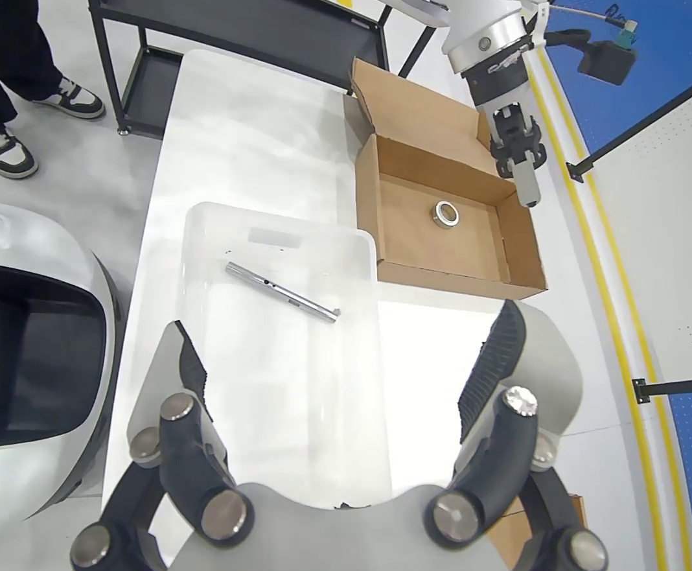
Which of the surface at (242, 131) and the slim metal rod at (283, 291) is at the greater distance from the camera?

The surface at (242, 131) is farther.

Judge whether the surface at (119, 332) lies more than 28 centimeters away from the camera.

Yes.

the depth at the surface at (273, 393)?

About 35.9 centimeters.

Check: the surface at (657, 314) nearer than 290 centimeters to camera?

Yes.

